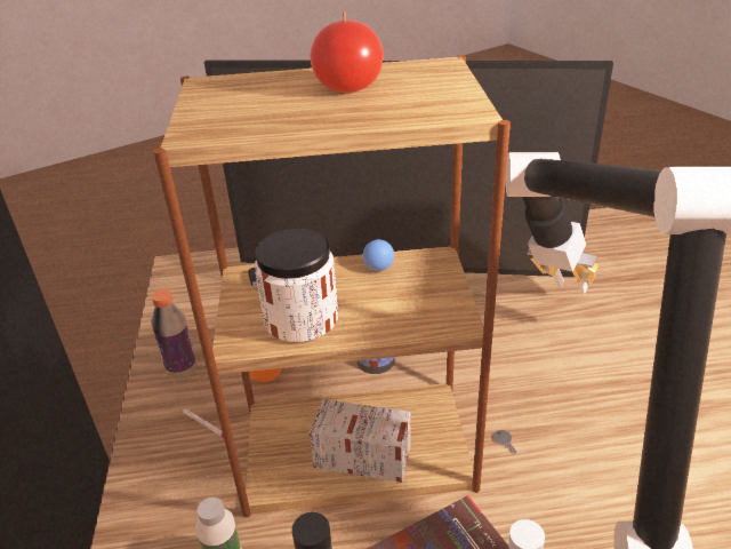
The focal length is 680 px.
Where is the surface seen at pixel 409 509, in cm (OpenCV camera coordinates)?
(5.8, 30.8, 89.8)

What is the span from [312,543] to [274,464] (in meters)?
0.430

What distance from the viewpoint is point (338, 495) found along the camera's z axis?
90.0 centimetres

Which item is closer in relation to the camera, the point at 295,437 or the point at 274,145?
the point at 274,145

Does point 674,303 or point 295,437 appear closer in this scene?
point 674,303

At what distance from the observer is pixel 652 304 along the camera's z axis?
3.994ft

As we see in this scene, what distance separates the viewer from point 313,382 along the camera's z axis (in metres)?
1.097

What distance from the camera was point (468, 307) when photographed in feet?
2.642

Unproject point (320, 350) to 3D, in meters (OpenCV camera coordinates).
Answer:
(-0.050, 0.084, 0.755)

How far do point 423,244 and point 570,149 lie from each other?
0.929 ft

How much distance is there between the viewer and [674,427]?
2.042 ft

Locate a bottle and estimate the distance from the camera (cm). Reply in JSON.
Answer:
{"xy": [216, 526], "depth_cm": 79.5}

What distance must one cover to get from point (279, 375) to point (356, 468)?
25.4 centimetres

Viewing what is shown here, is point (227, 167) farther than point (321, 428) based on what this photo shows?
Yes

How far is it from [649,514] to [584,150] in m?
0.550

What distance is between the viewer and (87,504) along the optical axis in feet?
5.160

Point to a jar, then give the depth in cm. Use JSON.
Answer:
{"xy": [296, 285], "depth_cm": 71.5}

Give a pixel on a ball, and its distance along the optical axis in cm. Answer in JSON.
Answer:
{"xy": [378, 255], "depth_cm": 84.7}

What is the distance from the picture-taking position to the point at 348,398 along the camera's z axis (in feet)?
3.419

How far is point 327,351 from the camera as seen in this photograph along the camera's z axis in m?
0.753
